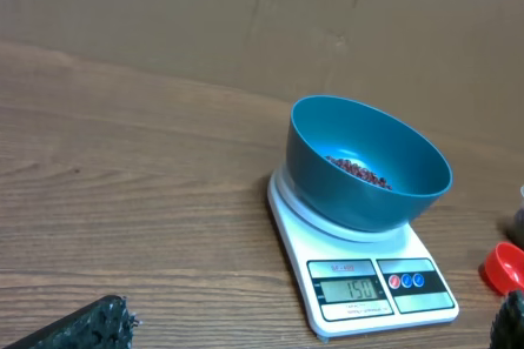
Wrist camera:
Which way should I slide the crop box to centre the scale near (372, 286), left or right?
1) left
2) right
2
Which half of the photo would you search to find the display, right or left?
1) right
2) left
1
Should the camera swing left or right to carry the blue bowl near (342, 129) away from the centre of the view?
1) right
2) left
2
